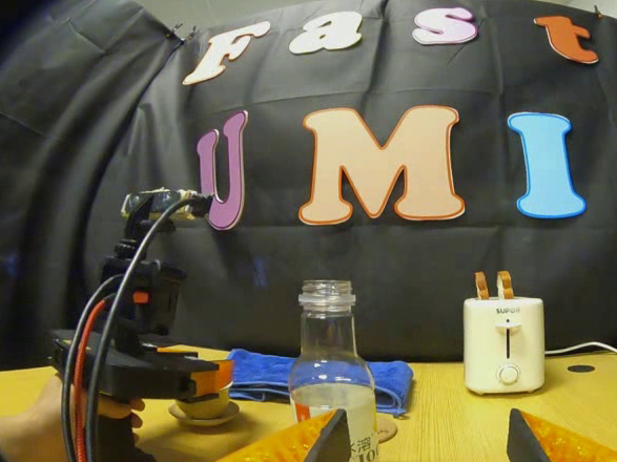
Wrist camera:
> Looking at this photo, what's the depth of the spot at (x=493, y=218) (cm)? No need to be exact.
62 cm
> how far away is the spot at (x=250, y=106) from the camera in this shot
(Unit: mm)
918 mm
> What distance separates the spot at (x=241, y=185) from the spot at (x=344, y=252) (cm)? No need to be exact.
33 cm
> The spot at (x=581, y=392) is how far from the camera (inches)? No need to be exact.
12 in
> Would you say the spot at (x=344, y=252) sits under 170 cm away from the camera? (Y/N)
Y
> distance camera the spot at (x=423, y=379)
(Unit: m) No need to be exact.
0.53 m
